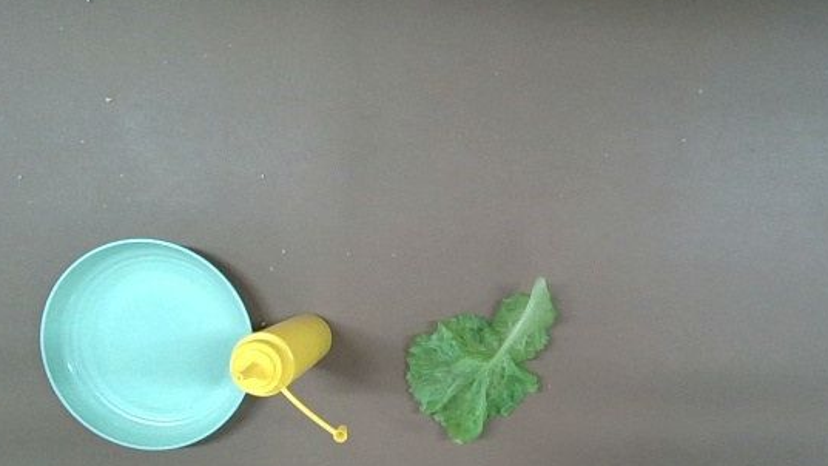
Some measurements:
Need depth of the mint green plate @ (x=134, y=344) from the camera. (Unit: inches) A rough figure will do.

Estimated at 22 in.

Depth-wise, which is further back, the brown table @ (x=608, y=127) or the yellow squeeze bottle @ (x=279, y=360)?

The brown table sits farther back.

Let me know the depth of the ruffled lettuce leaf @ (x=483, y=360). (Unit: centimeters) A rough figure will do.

56 cm.

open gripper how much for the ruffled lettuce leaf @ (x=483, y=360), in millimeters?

About 100 mm.

